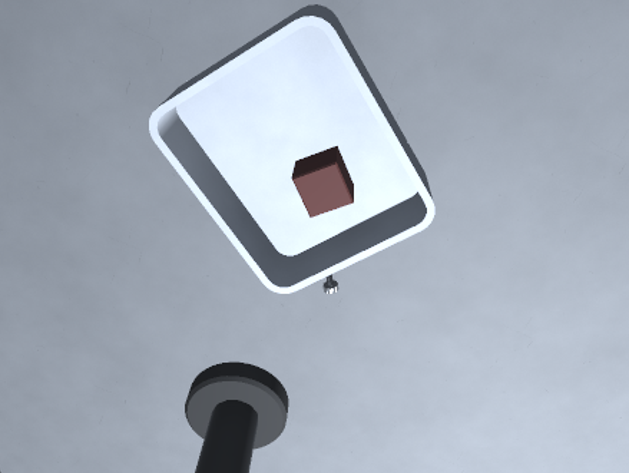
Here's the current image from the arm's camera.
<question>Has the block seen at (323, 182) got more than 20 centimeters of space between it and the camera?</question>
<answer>Yes.</answer>
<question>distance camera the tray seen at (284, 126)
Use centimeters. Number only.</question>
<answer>39.6</answer>
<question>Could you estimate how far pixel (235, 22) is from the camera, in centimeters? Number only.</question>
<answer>36.6</answer>
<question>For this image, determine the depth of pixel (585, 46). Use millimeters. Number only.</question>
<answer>361</answer>
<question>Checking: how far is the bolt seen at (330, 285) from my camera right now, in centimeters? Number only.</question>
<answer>45.2</answer>
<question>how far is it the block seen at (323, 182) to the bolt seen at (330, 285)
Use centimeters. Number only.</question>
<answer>10.3</answer>
